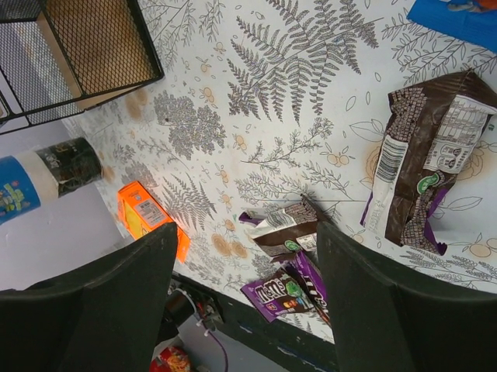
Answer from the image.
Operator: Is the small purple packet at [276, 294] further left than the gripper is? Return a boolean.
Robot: False
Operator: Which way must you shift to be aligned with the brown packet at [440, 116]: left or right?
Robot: right
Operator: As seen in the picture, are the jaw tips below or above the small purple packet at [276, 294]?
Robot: Above
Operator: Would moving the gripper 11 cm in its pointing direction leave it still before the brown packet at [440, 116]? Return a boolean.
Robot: False
